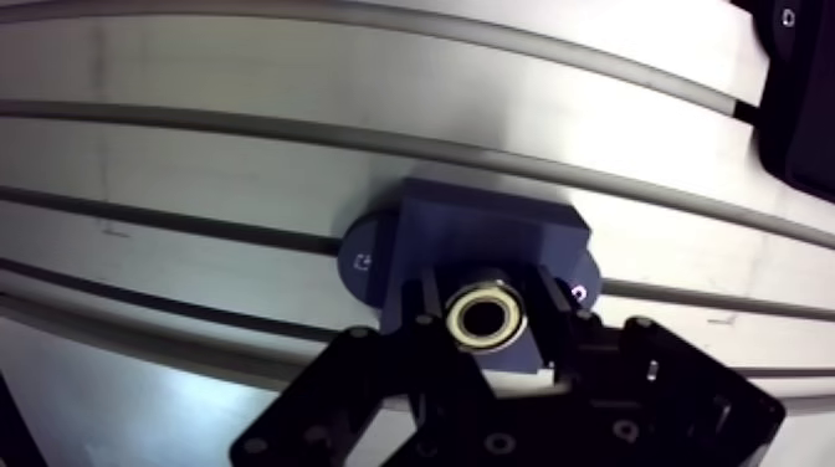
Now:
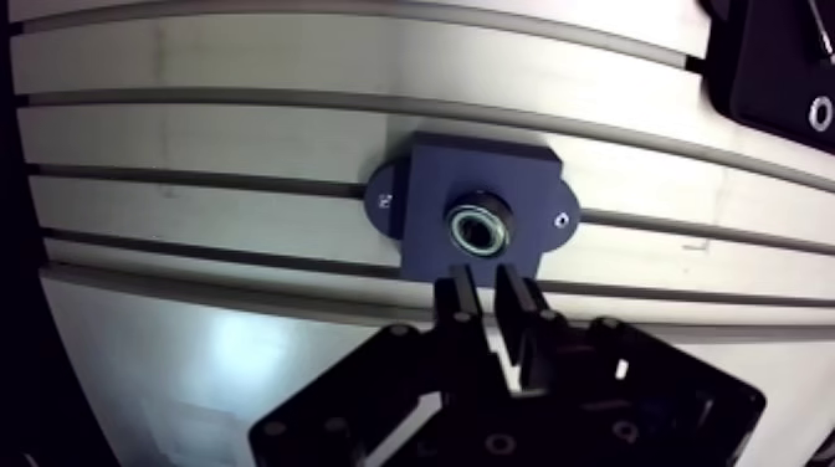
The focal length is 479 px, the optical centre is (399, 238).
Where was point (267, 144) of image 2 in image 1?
[222, 181]
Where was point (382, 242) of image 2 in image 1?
[357, 309]
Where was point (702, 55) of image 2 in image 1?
[756, 102]
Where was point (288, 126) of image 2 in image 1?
[248, 160]
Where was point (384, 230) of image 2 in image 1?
[360, 296]
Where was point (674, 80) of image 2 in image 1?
[720, 129]
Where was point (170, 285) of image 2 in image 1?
[112, 332]
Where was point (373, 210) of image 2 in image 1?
[348, 271]
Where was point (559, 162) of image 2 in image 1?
[586, 228]
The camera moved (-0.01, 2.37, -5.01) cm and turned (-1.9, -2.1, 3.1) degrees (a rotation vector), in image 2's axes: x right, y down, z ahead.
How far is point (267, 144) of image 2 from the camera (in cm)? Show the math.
Same point in image 1: (222, 181)
Lens distortion: too large to triangulate
Depth by eye ≈ 25.0 cm
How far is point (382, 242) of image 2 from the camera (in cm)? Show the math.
Same point in image 1: (357, 309)
Lens distortion: small
Corrected for the turn = (357, 309) rotated by (1.9, 2.1, -3.1) degrees = (378, 294)
Parallax in y = 294 - 242 = 52 px
Pixels from centre = 294 - 238 = 56 px
Depth = (focal length * move down - pixels from centre * move ahead) / parallax = (479 * 2.37 - 56 * (-5.01)) / 52 = (1135.23 - (-280.56)) / 52 = 1415.79 / 52 = 27.2 cm
